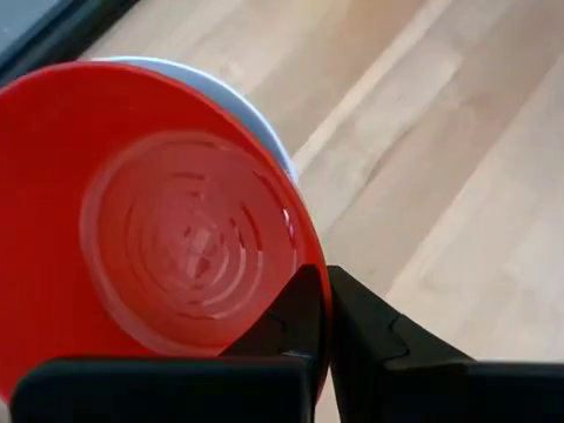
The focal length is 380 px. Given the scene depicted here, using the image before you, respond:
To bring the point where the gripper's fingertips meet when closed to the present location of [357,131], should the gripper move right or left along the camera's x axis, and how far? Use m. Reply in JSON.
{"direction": "right", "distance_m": 0.038}

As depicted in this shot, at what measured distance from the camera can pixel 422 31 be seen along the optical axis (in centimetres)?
25.9

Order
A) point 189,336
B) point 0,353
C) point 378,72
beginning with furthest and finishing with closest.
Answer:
1. point 378,72
2. point 189,336
3. point 0,353

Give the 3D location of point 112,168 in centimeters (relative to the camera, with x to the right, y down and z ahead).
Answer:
(-6.0, -1.5, 13.5)

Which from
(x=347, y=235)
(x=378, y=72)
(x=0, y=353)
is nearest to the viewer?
(x=0, y=353)

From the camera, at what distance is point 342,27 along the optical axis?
25.7 cm

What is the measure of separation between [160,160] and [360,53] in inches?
6.92

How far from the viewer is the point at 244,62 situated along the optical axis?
24.8 centimetres

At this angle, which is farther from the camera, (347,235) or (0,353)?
(347,235)

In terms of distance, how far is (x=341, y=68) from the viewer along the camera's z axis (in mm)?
251

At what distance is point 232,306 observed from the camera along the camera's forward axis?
0.140 meters

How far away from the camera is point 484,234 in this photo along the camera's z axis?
233 mm

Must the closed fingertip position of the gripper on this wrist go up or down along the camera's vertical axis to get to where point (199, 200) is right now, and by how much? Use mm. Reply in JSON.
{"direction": "up", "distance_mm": 24}

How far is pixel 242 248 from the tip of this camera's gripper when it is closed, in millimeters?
38

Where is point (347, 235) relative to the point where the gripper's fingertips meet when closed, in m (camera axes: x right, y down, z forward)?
(0.029, -0.006, 0.120)

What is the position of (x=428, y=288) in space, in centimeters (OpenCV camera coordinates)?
(8.7, 4.6, 22.5)

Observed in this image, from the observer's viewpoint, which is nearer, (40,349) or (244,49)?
(40,349)

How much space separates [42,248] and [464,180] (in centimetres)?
22.9

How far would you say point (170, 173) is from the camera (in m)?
0.135

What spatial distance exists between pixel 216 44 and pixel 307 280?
0.679 ft

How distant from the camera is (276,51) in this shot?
0.823 ft

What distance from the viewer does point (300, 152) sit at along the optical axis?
23.8 cm

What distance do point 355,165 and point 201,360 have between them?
0.213 m

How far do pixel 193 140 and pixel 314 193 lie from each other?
11.5 centimetres

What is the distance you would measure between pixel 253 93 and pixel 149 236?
137mm

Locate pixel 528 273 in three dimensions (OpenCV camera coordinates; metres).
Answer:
(0.150, 0.038, 0.230)

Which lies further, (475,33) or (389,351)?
(475,33)
